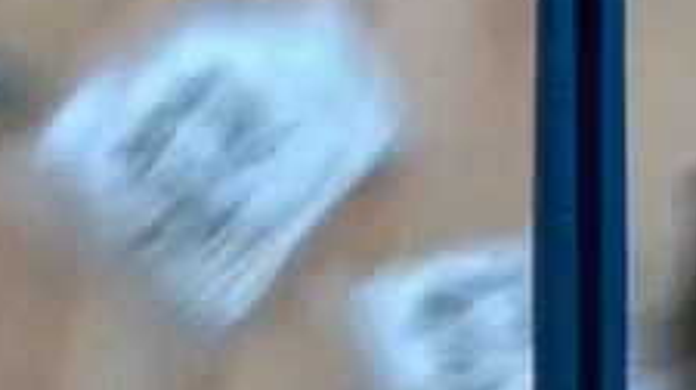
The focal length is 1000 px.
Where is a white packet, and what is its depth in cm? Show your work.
Location: (221, 131)
Opposite edges: (133, 55), (319, 218)
Size in the image = sqrt((319 - 133)^2 + (218 - 55)^2) = 247 px
Physical size ≈ 7.5 cm
Distance = focal length * physical size / size in the image = 1000 * 7.5 / 247 = 30.4 cm
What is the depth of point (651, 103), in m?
0.401
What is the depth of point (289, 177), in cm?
31.6
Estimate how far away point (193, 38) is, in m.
0.320
